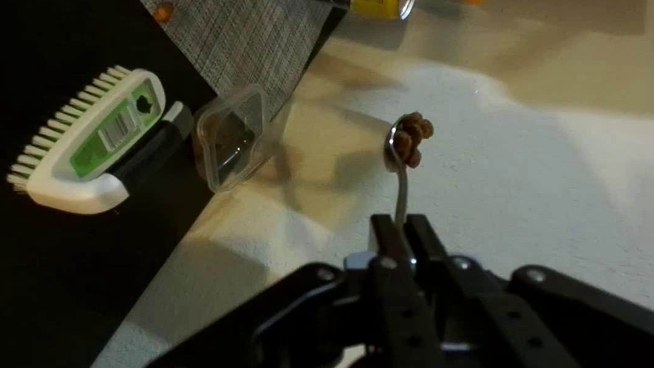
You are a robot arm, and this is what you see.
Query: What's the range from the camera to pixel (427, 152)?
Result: 50 cm.
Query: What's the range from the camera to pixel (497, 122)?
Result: 53 cm.
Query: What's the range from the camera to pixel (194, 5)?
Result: 35 cm.
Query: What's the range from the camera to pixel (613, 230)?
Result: 44 cm.
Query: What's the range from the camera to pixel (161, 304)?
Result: 41 cm.
